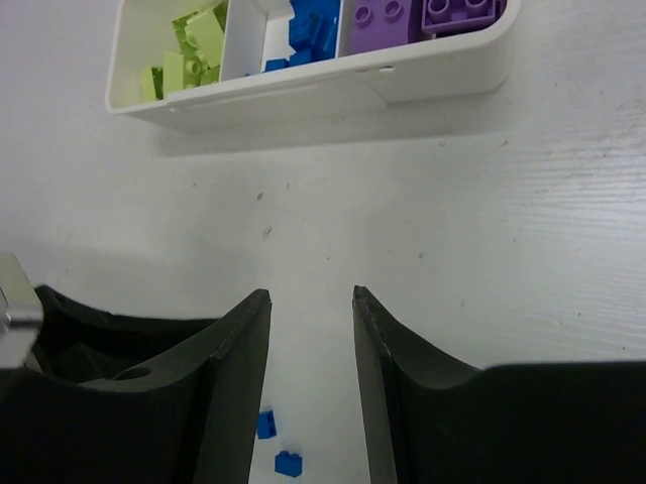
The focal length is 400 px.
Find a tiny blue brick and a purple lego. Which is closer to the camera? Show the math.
Tiny blue brick: at (288, 463), depth ≈ 24.3 cm
Purple lego: at (385, 24), depth ≈ 19.7 cm
Compare the depths: 19.7 < 24.3
Closer to the camera: purple lego
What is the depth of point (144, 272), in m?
0.340
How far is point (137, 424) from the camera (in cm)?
4.9
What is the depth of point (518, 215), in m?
0.199
